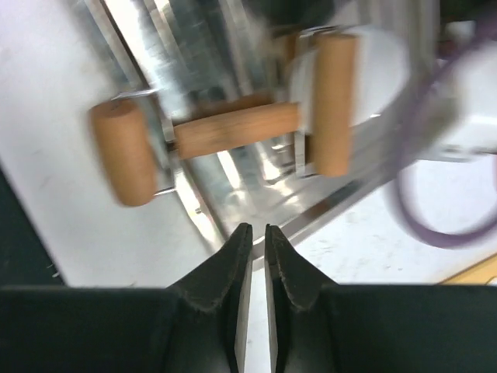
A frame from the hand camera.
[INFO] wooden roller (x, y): (236, 128)
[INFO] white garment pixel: No white garment in this image.
